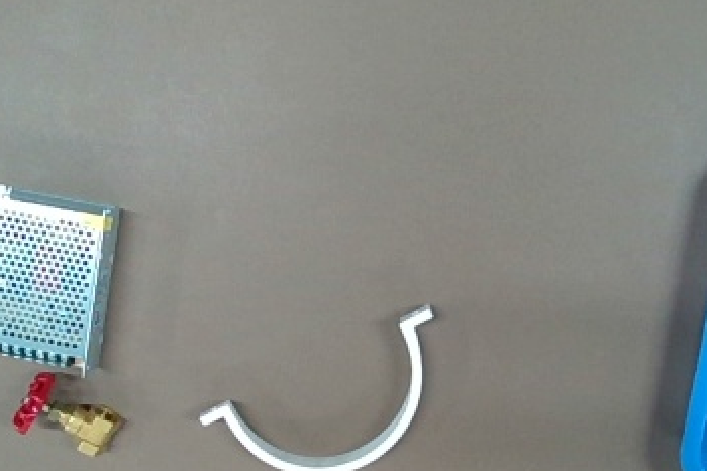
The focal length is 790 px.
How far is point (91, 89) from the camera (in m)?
0.590
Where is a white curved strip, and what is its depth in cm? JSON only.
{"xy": [295, 463], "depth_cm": 62.0}
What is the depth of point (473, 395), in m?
0.623
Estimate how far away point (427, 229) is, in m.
0.600
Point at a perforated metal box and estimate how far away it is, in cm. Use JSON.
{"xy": [39, 259], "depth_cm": 58.1}
